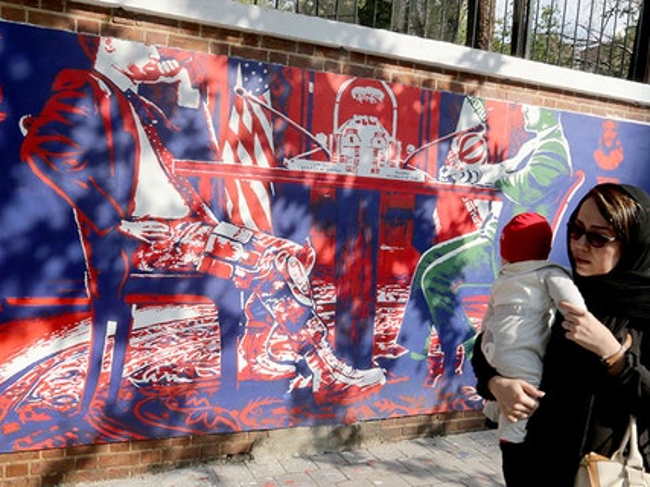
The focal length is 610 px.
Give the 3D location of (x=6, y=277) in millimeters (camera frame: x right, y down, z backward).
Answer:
(-1696, 183, -3285)

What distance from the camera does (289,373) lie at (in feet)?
13.1

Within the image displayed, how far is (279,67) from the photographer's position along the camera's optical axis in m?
3.82

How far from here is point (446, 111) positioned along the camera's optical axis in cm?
436

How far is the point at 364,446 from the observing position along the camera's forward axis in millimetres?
4308

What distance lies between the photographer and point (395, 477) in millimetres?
3902

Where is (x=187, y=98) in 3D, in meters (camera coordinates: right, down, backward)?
(-0.81, -0.86, -3.61)

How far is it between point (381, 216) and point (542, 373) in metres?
2.32

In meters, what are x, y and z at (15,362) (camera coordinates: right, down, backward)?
(-1.67, 0.65, -3.32)

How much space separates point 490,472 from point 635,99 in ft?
10.7

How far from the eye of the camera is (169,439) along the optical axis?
12.4 feet

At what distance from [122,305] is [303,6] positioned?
2.38 m

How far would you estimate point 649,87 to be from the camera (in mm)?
5082

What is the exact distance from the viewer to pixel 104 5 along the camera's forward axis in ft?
11.1

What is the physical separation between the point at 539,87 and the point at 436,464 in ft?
9.57

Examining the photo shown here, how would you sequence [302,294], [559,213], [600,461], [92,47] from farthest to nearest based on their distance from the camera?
[559,213]
[302,294]
[92,47]
[600,461]

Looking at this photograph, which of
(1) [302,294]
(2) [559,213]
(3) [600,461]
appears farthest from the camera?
(2) [559,213]

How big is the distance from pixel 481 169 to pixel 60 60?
2890mm

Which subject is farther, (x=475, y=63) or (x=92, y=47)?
(x=475, y=63)

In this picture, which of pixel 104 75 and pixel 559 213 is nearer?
pixel 104 75

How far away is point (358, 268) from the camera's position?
4164mm

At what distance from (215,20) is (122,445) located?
2.58 metres

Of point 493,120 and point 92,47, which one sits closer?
point 92,47
